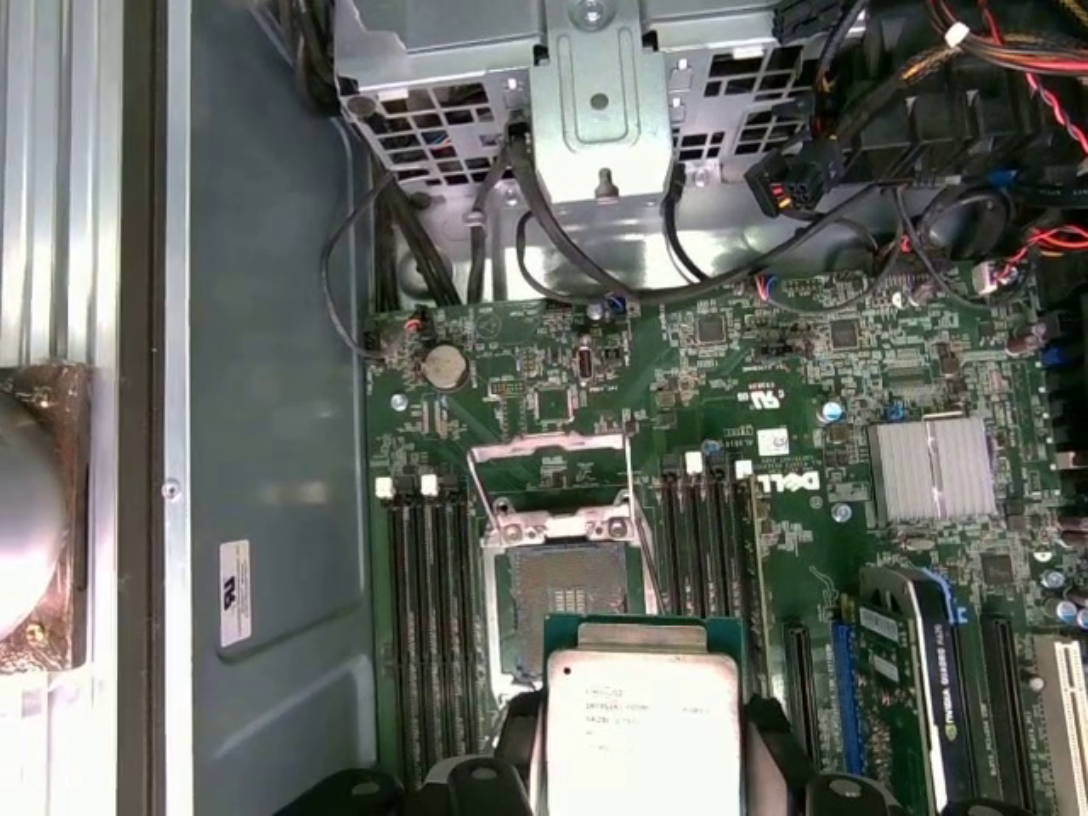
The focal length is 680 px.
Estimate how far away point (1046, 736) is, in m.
0.27
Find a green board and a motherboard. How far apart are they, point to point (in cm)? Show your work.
Green board: at (731, 378), depth ≈ 30.2 cm
Motherboard: at (828, 480), depth ≈ 29.3 cm
Difference in the image plane ≈ 6.0 cm
Depth difference = 30.2 - 29.3 = 0.9 cm
Total distance = √(difference in the image plane² + depth difference²) = √(6.0² + 0.9²) = 6.1 cm
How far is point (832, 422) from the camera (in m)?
0.29
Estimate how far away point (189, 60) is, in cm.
17.9
